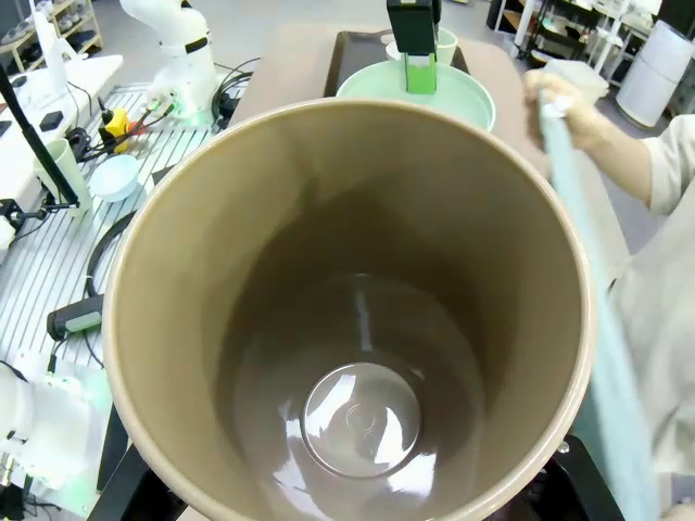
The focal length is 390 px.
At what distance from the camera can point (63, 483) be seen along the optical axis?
41.3 cm

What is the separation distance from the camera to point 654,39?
180.6cm

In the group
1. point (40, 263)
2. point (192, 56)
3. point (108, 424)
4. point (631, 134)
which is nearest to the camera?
point (108, 424)

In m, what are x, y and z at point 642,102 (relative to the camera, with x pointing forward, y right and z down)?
(2.159, 2.143, -1.238)

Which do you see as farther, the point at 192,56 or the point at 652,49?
the point at 652,49

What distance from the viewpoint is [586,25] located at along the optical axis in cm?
213.8

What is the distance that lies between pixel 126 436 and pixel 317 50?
82.9 centimetres

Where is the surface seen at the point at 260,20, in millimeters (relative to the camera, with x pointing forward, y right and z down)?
(2688, -749, -2026)

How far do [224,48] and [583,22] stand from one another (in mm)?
2628

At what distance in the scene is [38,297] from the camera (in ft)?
1.923

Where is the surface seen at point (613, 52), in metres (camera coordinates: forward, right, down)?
(2.330, 2.101, -1.753)

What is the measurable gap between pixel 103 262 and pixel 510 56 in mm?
3088

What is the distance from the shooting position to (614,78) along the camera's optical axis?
2603 millimetres

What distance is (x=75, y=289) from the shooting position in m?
0.603

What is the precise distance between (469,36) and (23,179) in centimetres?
319.3

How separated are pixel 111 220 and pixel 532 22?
3.063 m

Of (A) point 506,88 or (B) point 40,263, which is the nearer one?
(B) point 40,263

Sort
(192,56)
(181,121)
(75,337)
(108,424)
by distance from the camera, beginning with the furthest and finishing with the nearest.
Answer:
1. (181,121)
2. (192,56)
3. (75,337)
4. (108,424)

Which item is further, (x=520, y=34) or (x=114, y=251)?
(x=520, y=34)

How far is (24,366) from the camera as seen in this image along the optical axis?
0.505m

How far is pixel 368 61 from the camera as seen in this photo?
2.461 feet

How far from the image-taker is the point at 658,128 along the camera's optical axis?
231.2cm

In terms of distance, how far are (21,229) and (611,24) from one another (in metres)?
3.521
